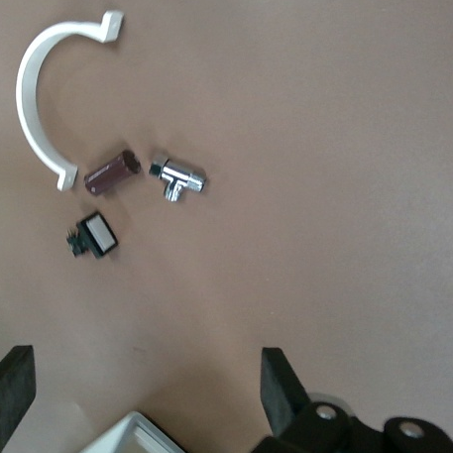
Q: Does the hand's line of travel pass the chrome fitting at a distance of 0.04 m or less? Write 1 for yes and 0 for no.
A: 0
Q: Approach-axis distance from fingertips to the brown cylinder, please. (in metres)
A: 0.261 m.
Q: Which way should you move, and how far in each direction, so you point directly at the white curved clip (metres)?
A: Left 0.155 m / up 0.180 m.
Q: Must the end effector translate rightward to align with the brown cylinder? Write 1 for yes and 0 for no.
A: 0
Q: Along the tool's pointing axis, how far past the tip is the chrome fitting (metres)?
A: 0.240 m.
